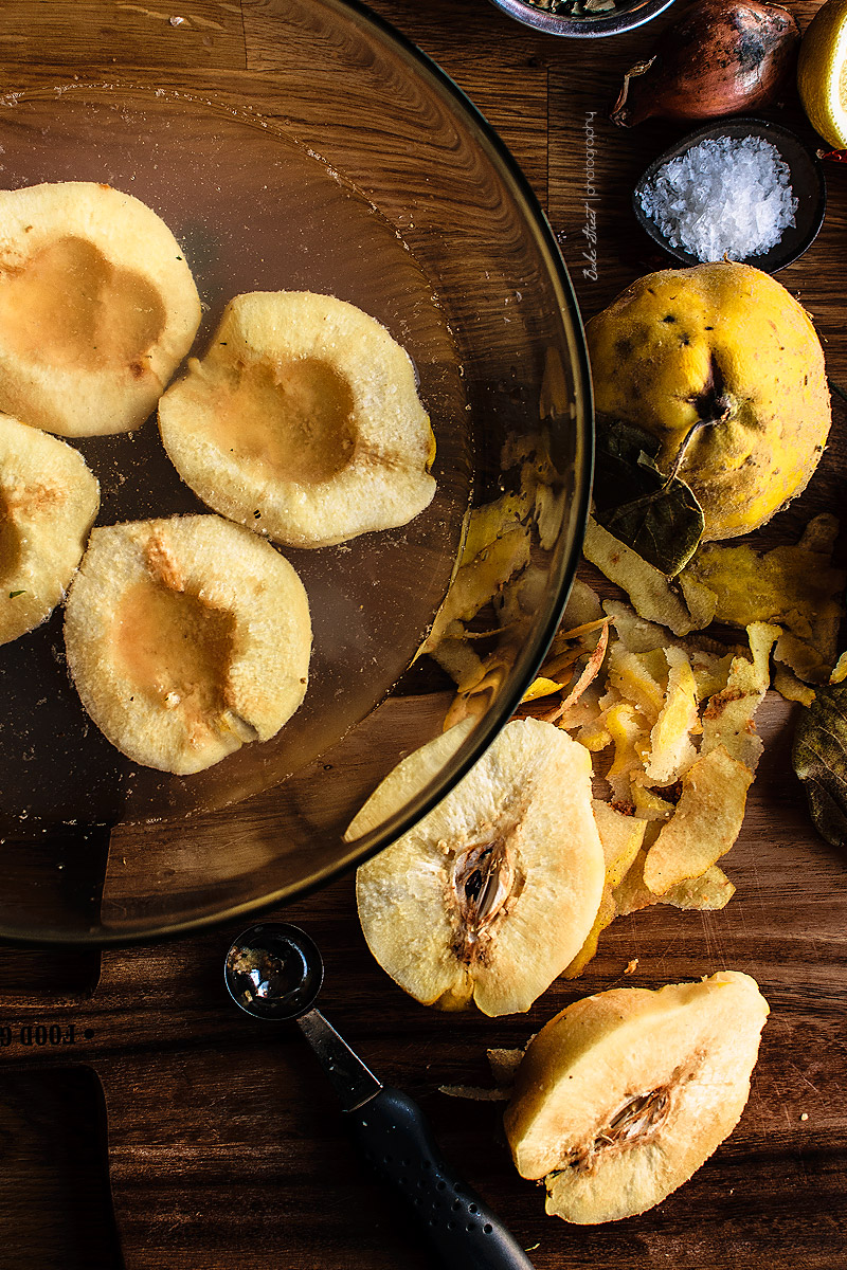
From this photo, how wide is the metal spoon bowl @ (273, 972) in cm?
3.1 centimetres
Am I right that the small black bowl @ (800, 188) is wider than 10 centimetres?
no
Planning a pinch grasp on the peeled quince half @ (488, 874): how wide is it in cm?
8.0 centimetres
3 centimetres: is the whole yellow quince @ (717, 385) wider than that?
yes
